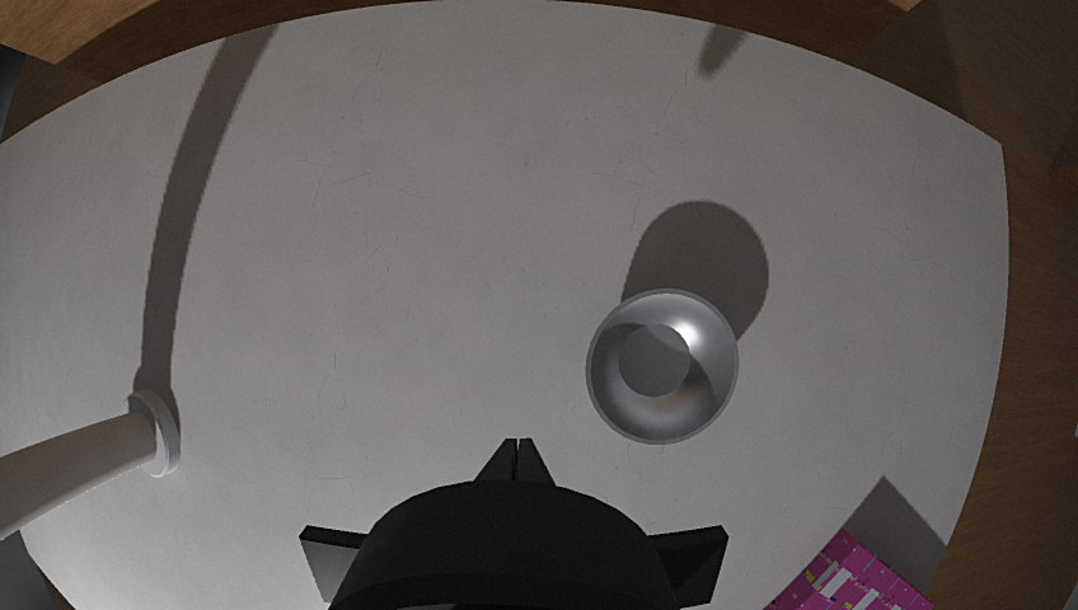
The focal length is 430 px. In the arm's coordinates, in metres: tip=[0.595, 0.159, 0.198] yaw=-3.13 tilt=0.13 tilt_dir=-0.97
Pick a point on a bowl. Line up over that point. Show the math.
Bowl: pixel (661, 366)
Where the gripper would land: (537, 382)
Offset right in the image ≈ 0.080 m
Offset up in the image ≈ 0.009 m
Image right, in the arm's axes = (cos(yaw), sin(yaw)) = (cos(-3.13), sin(-3.13)) = (-1.000, -0.012)
Image up, in the arm's axes = (-sin(yaw), cos(yaw)) = (0.012, -1.000)
Move = offset right × image right + offset up × image up = 0.080 × (-1.000, -0.012) + 0.009 × (0.012, -1.000) = (-0.080, -0.010) m
Goal = tip + move = (0.595, 0.159) + (-0.080, -0.010) = (0.515, 0.149) m
Length of the move = √((-0.080)² + (-0.010)²) = 0.081 m
Already lined up (within 0.02 m)? 0.081 ≥ 0.02, so no
